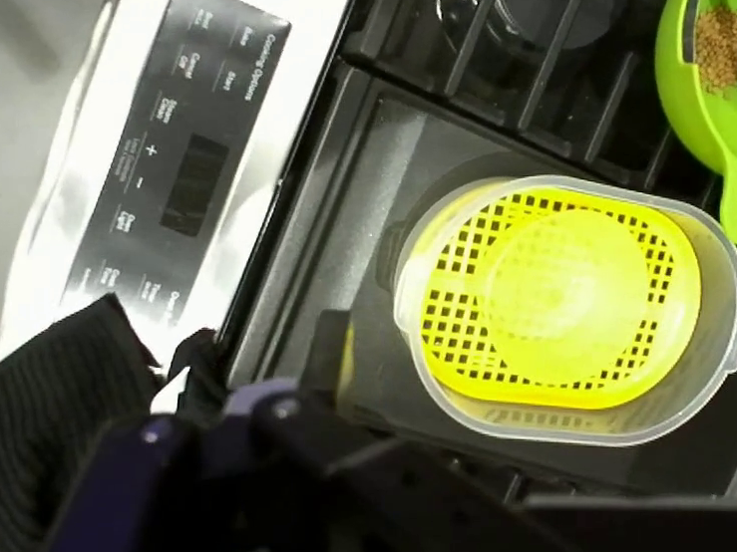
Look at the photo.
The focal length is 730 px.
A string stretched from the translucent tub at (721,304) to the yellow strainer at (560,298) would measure 13.2 centimeters.
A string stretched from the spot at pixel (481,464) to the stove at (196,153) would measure 31.5 centimeters.
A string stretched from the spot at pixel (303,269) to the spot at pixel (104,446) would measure 38.3 centimeters.
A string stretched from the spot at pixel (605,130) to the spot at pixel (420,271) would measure 19.2 centimeters.
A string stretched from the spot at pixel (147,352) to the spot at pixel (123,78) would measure 18.0 centimeters.
